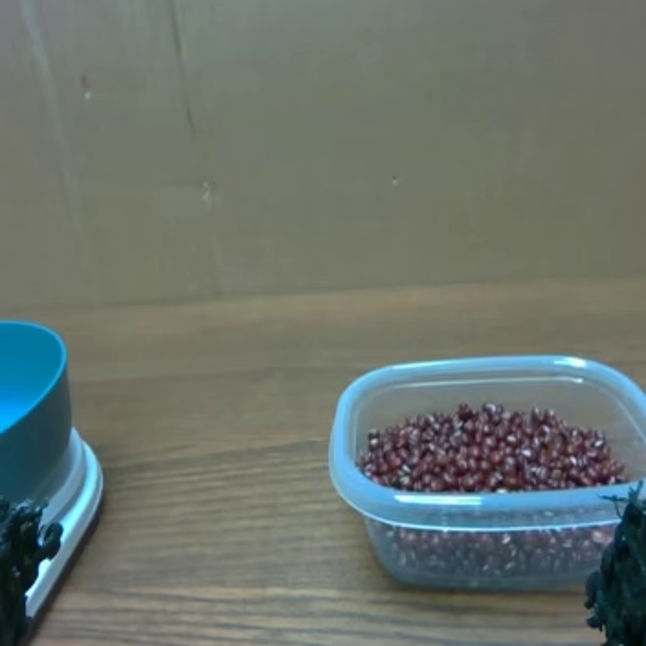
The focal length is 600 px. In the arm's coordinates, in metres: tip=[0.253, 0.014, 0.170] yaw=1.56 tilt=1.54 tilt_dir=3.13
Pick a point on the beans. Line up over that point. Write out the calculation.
Beans: at (490, 450)
Spot straight below the gripper: below the image
Error right in the image ≈ 0.071 m
Error up in the image ≈ 0.175 m
Image right, in the arm's axes = (cos(yaw), sin(yaw)) = (cos(1.56), sin(1.56)) = (0.011, 1.000)
Image up, in the arm's axes = (-sin(yaw), cos(yaw)) = (-1.000, 0.011)
Move = error right * image right + error up * image up = 0.071 * (0.011, 1.000) + 0.175 * (-1.000, 0.011) = (-0.174, 0.073) m
Goal = tip + move = (0.253, 0.014) + (-0.174, 0.073) = (0.079, 0.087) m
Length of the move = sqrt((-0.174)^2 + 0.073^2) = 0.189 m
Already lined up (within 0.02 m)? 0.189 >= 0.02, so no
